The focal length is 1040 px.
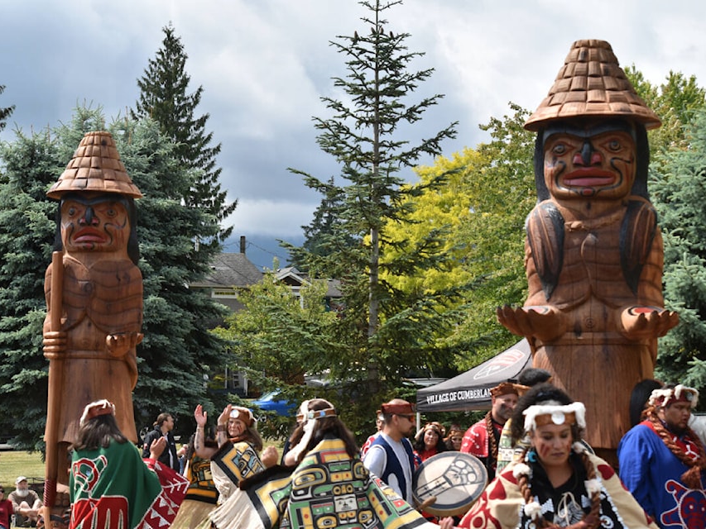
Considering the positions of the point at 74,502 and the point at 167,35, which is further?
the point at 167,35

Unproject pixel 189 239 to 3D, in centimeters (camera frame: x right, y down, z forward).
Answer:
(-344, -53, 2199)

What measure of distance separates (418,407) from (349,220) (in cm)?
563

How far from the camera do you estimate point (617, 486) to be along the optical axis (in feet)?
15.3

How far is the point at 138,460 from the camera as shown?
8.08 meters

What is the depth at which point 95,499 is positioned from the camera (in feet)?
26.0

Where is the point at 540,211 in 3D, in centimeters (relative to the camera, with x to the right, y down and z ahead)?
(160, -46, 890)

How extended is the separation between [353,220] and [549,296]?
9894 millimetres

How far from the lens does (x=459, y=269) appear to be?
2640 centimetres

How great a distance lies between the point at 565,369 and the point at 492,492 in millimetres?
4157

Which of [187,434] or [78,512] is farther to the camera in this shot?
[187,434]

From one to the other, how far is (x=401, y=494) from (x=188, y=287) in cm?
1535

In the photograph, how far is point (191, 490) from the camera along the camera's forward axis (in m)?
8.49

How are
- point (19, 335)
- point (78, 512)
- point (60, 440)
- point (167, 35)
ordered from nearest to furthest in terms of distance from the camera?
point (78, 512) → point (60, 440) → point (19, 335) → point (167, 35)

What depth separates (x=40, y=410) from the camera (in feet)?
63.3

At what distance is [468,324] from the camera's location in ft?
73.8

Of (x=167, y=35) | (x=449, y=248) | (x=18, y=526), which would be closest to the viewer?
(x=18, y=526)

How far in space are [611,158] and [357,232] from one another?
9939 mm

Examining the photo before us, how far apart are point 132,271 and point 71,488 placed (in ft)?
14.6

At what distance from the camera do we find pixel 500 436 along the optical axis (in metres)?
7.63

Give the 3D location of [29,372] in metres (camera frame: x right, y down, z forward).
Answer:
(-5.86, 1.96, 18.90)

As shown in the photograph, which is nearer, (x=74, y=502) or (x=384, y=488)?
(x=384, y=488)

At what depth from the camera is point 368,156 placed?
18422mm
